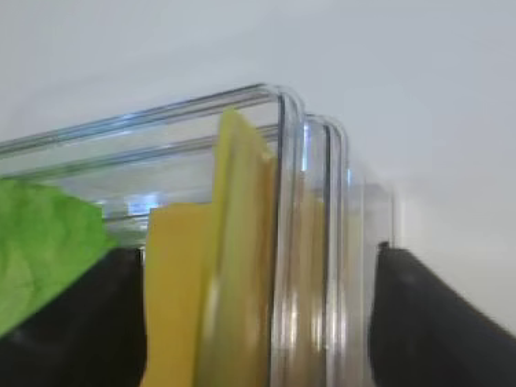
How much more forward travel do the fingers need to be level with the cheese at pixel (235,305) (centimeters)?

1.3 centimeters.

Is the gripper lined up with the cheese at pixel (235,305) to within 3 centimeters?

Yep.

